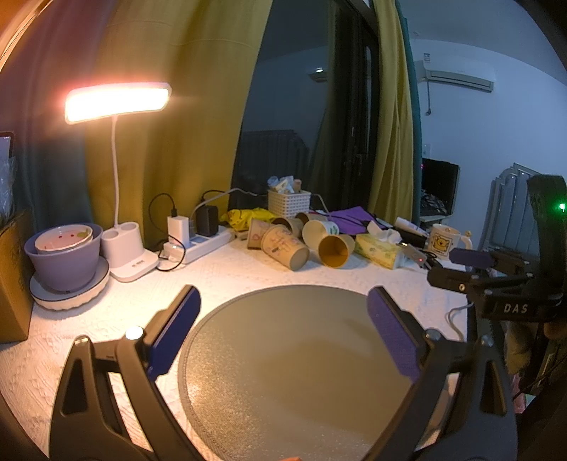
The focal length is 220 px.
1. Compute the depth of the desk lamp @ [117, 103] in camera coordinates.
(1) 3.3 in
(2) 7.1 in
(2) 7.1 in
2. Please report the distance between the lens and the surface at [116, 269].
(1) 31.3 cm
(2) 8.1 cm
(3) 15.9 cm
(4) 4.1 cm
(1) 31.3 cm
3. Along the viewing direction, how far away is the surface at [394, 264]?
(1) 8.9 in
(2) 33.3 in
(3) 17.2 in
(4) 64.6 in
(3) 17.2 in
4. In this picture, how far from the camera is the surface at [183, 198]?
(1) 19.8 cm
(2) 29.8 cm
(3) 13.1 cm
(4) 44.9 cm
(4) 44.9 cm
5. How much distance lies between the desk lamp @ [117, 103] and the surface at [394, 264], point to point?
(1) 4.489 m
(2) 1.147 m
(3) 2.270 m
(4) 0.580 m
(4) 0.580 m
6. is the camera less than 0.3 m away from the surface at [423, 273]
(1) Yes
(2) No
(2) No
